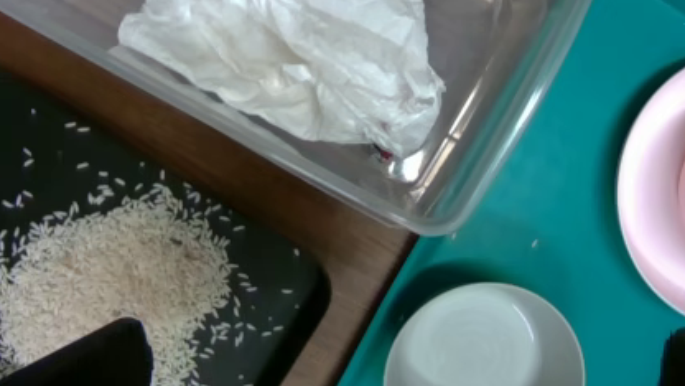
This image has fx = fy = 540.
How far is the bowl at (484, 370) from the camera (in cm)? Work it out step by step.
True size ≈ 12.6 cm
Opposite edges: (386, 369), (583, 369)
Size in pixels = 583 - 386 = 197 px
Distance from the camera = focal length * true size / size in pixels = 540 * 12.6 / 197 = 34.5 cm
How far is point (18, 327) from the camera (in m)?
0.327
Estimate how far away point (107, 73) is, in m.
0.333
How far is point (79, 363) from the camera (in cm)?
7.5
